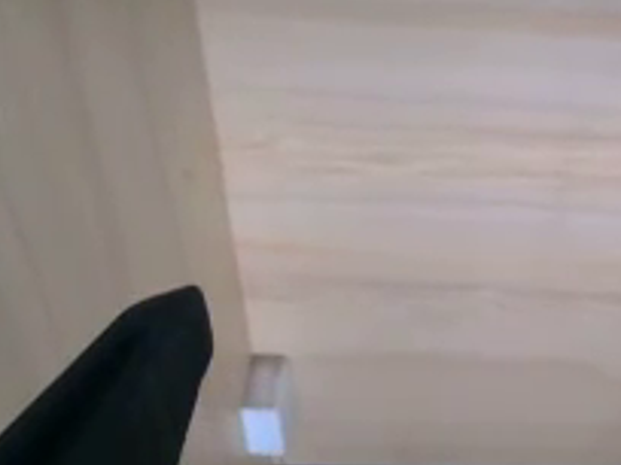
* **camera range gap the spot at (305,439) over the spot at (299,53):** 31.7 centimeters
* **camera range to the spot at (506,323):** 106.3 centimeters
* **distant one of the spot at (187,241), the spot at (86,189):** the spot at (187,241)
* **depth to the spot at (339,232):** 101.2 centimeters
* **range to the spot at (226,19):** 88.5 centimeters
